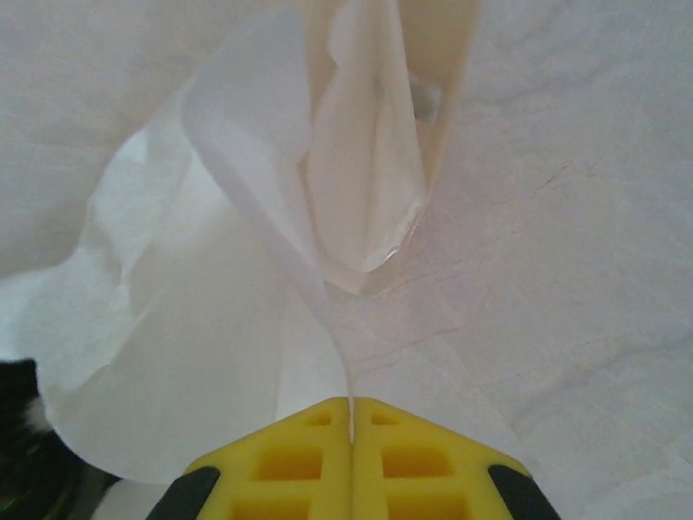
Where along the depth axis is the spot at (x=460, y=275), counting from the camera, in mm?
232 mm

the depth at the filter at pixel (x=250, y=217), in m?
0.21 m

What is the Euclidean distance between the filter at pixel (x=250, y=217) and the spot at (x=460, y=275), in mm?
116 mm

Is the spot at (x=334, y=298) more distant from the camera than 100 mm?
Yes

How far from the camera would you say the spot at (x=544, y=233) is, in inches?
10 in

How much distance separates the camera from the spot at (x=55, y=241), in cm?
20 cm

